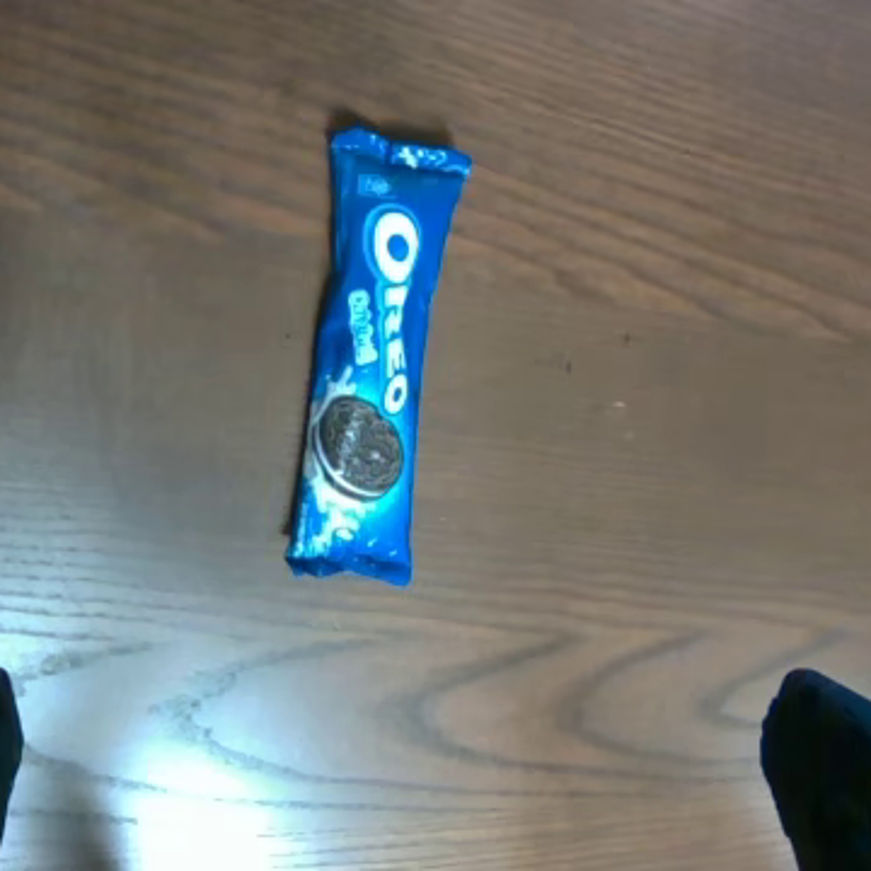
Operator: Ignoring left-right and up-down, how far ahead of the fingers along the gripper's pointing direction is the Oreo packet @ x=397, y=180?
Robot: 286 mm
